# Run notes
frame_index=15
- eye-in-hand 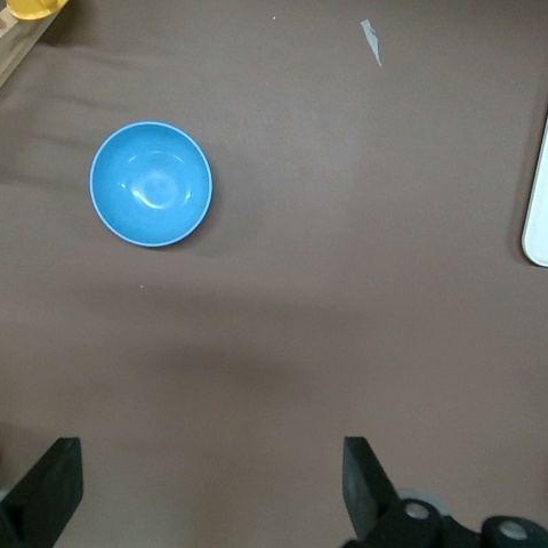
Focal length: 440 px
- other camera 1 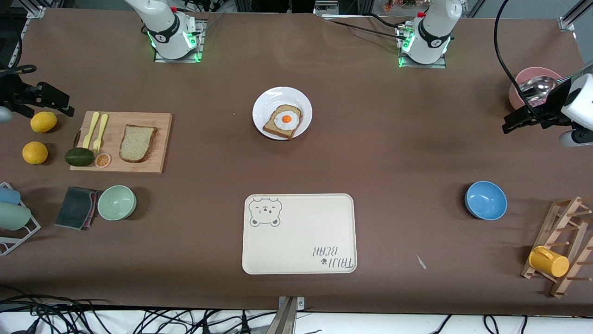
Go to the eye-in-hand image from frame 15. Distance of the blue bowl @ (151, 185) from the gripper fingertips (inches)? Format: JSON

{"answer_in": 16.2}

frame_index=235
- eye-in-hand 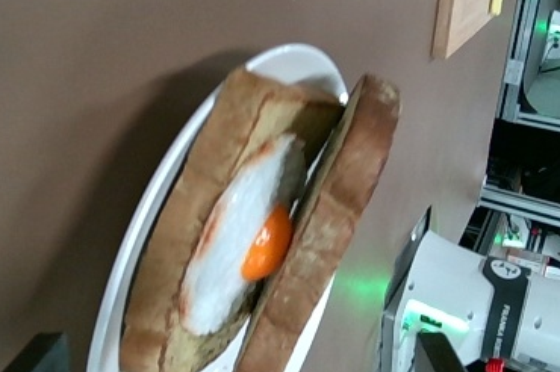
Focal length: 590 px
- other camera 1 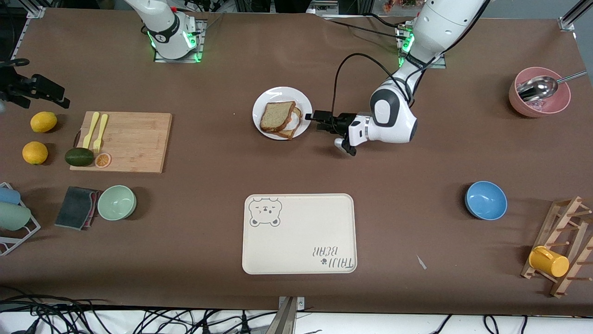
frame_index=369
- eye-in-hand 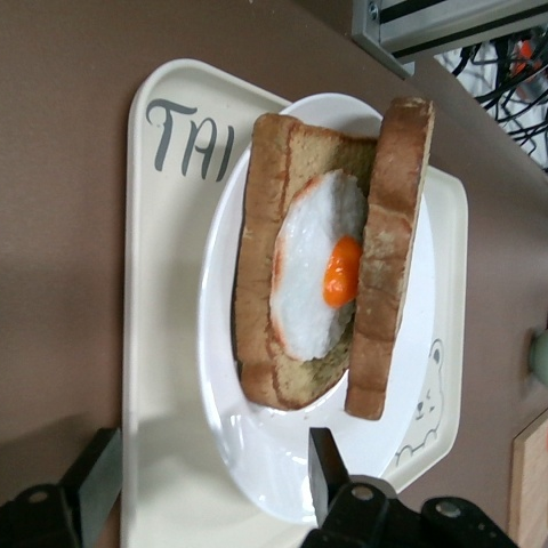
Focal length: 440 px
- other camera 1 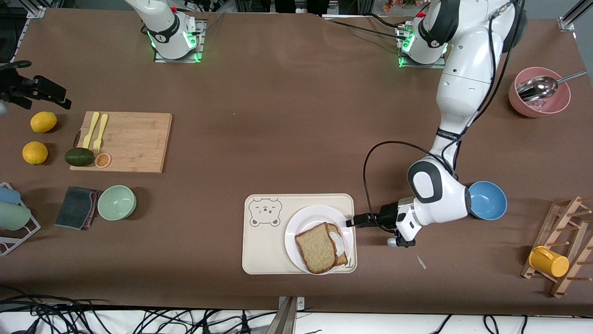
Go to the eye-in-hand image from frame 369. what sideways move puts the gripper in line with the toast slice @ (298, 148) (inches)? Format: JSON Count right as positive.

{"right_in": 1.3}

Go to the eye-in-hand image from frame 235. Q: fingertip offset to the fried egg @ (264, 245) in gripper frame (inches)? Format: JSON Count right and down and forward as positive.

{"right_in": 0.2, "down_in": -0.3, "forward_in": 2.6}

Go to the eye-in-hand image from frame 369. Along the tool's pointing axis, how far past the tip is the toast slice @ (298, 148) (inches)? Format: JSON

{"answer_in": 0.8}

